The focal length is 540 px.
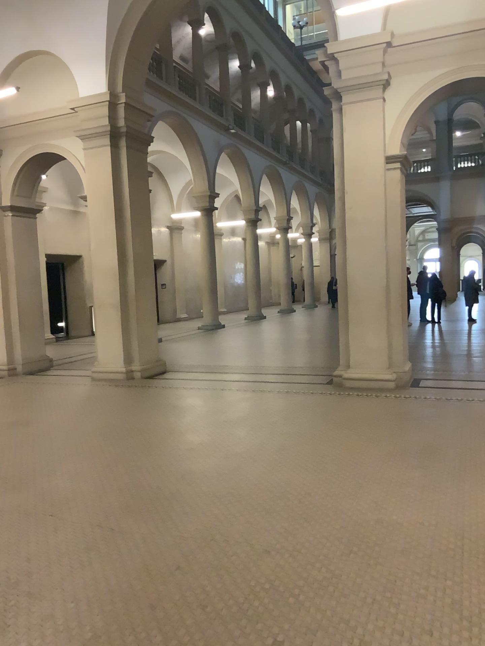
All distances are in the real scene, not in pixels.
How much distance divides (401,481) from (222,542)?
1.55m

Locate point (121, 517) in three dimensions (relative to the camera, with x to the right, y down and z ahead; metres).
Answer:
(-0.81, 1.35, 3.60)

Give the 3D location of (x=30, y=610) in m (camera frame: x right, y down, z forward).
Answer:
(-1.02, 1.43, 2.60)

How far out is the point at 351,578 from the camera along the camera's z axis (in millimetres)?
2773

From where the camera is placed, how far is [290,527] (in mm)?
3352

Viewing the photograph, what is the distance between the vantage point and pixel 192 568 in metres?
2.93

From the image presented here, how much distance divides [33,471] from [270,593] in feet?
8.72

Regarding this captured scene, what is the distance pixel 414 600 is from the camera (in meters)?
2.57

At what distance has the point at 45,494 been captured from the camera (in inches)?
159

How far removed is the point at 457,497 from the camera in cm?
369

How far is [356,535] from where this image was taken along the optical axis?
323 centimetres

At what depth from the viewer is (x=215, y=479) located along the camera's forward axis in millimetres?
4199

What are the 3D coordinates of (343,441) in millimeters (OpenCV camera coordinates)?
(949, 1169, 4984)

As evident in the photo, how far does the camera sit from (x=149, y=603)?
2625 millimetres
